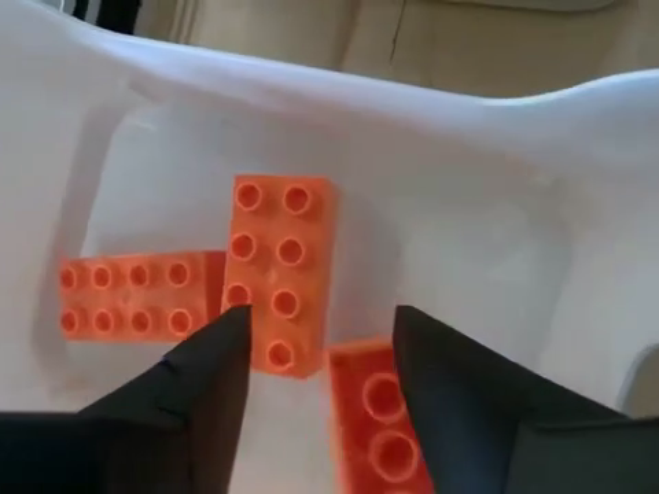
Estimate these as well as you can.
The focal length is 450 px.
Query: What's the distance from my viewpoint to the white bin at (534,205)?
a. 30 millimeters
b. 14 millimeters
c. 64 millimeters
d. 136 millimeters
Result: d.
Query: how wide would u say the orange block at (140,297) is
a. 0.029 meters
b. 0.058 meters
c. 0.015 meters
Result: a.
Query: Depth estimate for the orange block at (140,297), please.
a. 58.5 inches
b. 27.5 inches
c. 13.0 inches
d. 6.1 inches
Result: d.
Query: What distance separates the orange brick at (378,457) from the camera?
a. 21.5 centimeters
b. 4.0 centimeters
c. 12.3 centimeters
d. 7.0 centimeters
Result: c.
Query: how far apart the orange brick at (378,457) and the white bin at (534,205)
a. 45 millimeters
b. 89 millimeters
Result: b.
